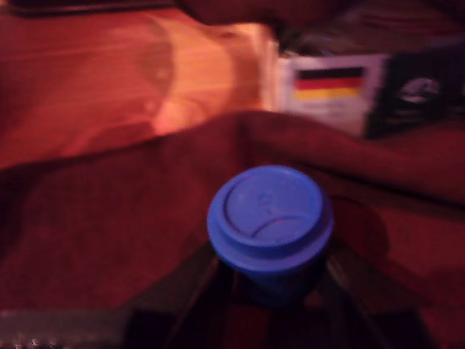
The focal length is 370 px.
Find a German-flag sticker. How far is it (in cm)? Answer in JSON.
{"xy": [341, 82], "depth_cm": 14.3}
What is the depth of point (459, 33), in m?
0.131
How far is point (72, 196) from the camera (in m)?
0.145
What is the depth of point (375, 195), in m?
0.151
